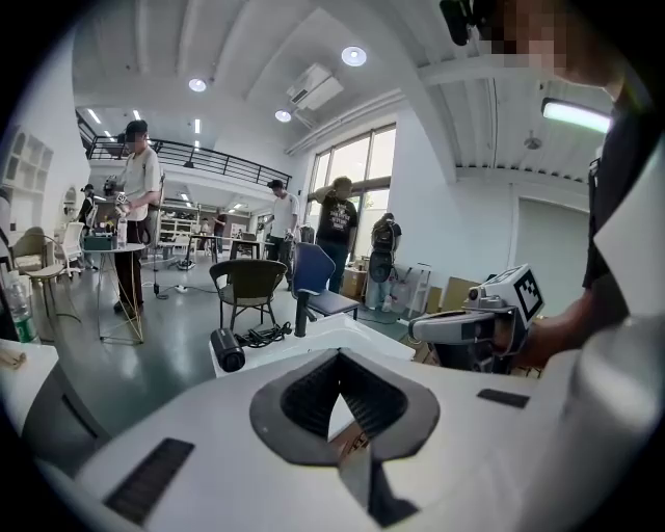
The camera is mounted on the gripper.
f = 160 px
So how far away from us is the hair dryer at column 227, row 348 in this picture? A rough figure will do.
=> 0.3 m
Is point column 425, row 182 farther from the camera than point column 292, row 141, or is it the other way around?
=> point column 292, row 141
How do point column 444, row 290 and point column 260, row 213 compare, which is closer to the camera?
=> point column 444, row 290
Tell me which of point column 354, row 288 and point column 218, row 145 is more distant from the lens.
=> point column 218, row 145
Estimate how far from the lens point column 414, row 187 is. A rough figure will do.
=> 2.7 m
